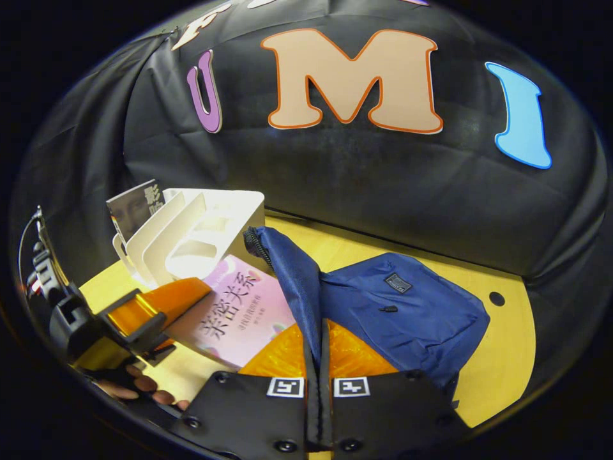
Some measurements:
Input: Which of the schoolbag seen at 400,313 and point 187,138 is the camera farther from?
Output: The more distant is point 187,138.
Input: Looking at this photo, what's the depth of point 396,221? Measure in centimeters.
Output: Its depth is about 47.9cm.
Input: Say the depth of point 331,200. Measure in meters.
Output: Somewhere near 0.531m.
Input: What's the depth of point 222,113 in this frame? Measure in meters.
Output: Its depth is about 0.442m.
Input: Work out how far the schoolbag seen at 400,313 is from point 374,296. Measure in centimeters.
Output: Estimated: 5.7cm.
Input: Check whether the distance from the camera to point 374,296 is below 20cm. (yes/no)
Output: No
